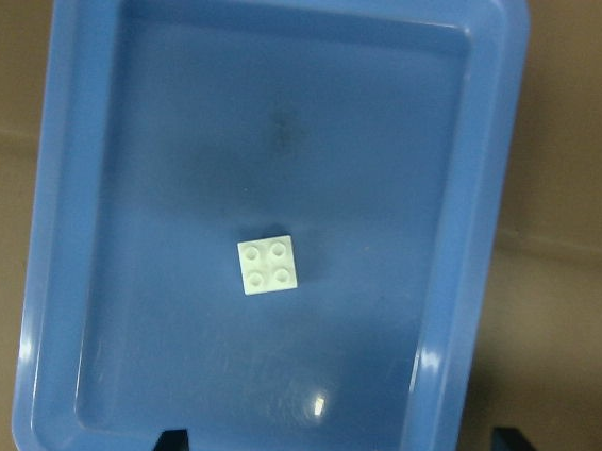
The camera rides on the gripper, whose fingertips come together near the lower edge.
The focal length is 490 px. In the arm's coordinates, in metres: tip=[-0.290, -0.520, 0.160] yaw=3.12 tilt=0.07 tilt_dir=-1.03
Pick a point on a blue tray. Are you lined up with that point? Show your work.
Blue tray: pixel (337, 124)
Spot straight below the gripper: (331, 330)
Gap right in the picture: about 0.005 m
Gap up in the picture: about 0.135 m
Picture right, in the arm's axes = (cos(yaw), sin(yaw)) = (cos(3.12), sin(3.12)) = (-1.000, 0.022)
Picture up, in the arm's axes = (-sin(yaw), cos(yaw)) = (-0.022, -1.000)
Move = gap right * picture right + gap up * picture up = 0.005 * (-1.000, 0.022) + 0.135 * (-0.022, -1.000) = (-0.008, -0.135) m
Goal = tip + move = (-0.290, -0.520) + (-0.008, -0.135) = (-0.298, -0.655) m
Distance to move = sqrt((-0.008)^2 + (-0.135)^2) = 0.135 m
Lined up (within 0.02 m)? 0.135 >= 0.02, so no
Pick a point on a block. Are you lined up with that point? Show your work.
Block: pixel (266, 260)
Spot straight below the gripper: (331, 330)
Gap right in the picture: about -0.040 m
Gap up in the picture: about 0.048 m
Picture right, in the arm's axes = (cos(yaw), sin(yaw)) = (cos(3.12), sin(3.12)) = (-1.000, 0.022)
Picture up, in the arm's axes = (-sin(yaw), cos(yaw)) = (-0.022, -1.000)
Move = gap right * picture right + gap up * picture up = -0.040 * (-1.000, 0.022) + 0.048 * (-0.022, -1.000) = (0.039, -0.049) m
Goal = tip + move = (-0.290, -0.520) + (0.039, -0.049) = (-0.251, -0.569) m
Distance to move = sqrt(0.039^2 + (-0.049)^2) = 0.063 m
Lined up (within 0.02 m)? 0.063 >= 0.02, so no
